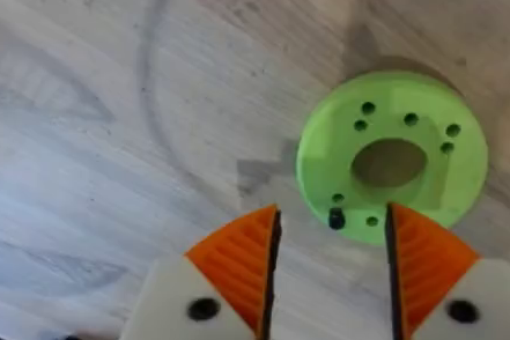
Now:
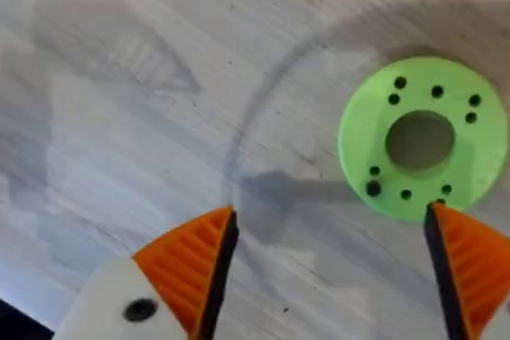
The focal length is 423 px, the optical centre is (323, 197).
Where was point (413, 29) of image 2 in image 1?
[355, 56]
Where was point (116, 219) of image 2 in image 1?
[44, 243]
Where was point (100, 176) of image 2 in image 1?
[15, 203]
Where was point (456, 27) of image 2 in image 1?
[404, 55]
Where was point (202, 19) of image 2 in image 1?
[101, 38]
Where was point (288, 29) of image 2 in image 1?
[208, 53]
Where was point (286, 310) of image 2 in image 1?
hidden
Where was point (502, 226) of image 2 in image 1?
hidden
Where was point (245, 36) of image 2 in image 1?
[157, 59]
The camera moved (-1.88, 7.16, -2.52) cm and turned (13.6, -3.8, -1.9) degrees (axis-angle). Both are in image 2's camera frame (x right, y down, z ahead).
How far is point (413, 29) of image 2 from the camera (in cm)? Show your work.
In image 1: (355, 56)
Lens distortion: small
Without the rotation = (355, 56) rotated by (-13.6, 3.8, 1.9) degrees = (384, 162)
Shift in y = 162 - 29 = 133 px
Pixels from centre = 162 - 197 = -35 px
Depth = (focal length * move down - pixels from centre * move ahead) / shift = (423 * 7.16 - (-35) * (-2.52)) / 133 = (3028.68 - 88.2) / 133 = 2940.48 / 133 = 22.1 cm
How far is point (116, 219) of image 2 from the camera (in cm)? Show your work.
In image 1: (44, 243)
Lens distortion: small
Without the rotation = (44, 243) rotated by (-13.6, 3.8, 1.9) degrees = (66, 336)
Shift in y = 336 - 219 = 117 px
Pixels from centre = 336 - 197 = 139 px
Depth = (focal length * move down - pixels from centre * move ahead) / shift = (423 * 7.16 - 139 * (-2.52)) / 117 = (3028.68 - (-350.28)) / 117 = 3378.96 / 117 = 28.9 cm
